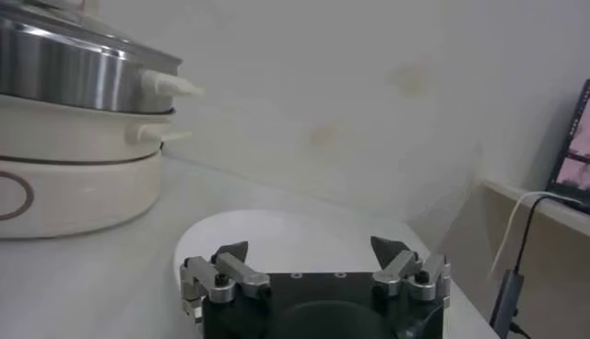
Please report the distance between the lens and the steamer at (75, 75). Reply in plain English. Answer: 0.287 m, roughly.
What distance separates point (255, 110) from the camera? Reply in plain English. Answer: 0.695 m or so.
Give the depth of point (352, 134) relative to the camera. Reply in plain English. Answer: About 0.696 m from the camera.
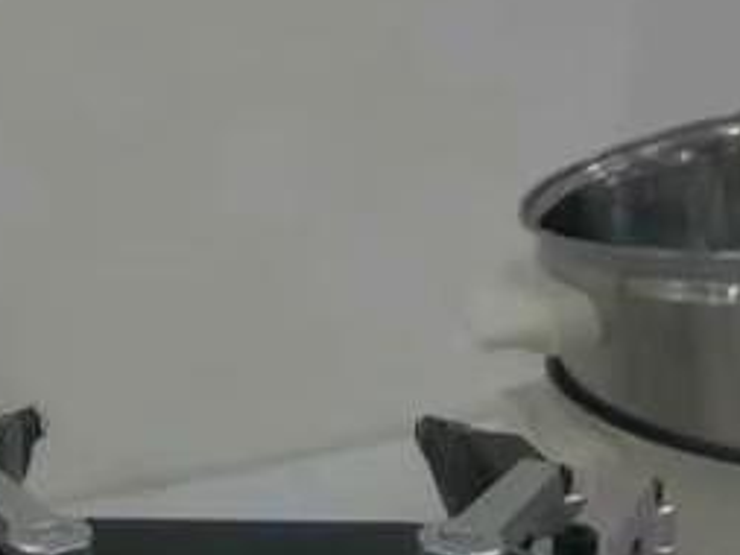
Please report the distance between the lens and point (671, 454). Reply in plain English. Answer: 0.386 m, roughly.
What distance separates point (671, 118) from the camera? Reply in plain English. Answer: 0.737 m or so.
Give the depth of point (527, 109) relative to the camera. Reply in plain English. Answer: About 0.732 m from the camera.
